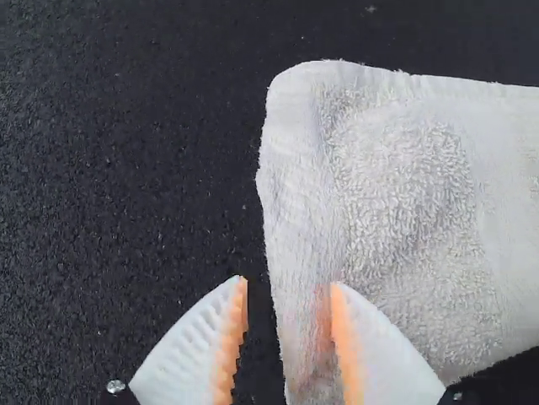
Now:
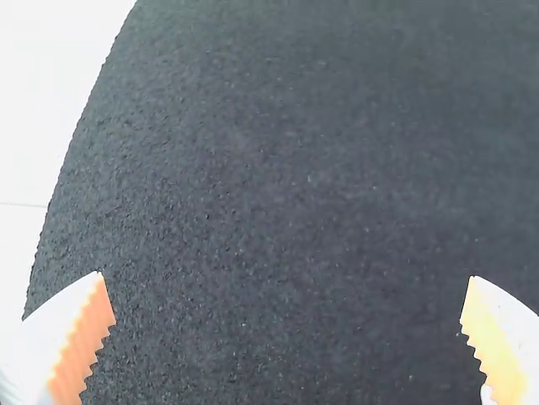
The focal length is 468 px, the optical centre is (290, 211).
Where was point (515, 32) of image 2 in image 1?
out of view
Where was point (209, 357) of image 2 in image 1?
out of view
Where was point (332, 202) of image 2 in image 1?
out of view
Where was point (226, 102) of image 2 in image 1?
out of view
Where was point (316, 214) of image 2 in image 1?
out of view
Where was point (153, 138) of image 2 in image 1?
out of view
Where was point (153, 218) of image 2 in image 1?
out of view
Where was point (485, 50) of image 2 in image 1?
out of view
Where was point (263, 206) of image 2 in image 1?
out of view
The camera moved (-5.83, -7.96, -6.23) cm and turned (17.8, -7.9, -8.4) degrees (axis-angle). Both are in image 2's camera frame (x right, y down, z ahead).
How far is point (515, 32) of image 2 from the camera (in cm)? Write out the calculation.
Match in image 1: out of view, so can't triangulate
Estimated depth ≈ 40.3 cm
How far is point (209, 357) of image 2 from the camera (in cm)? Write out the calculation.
Match in image 1: out of view, so can't triangulate
Estimated depth ≈ 22.8 cm
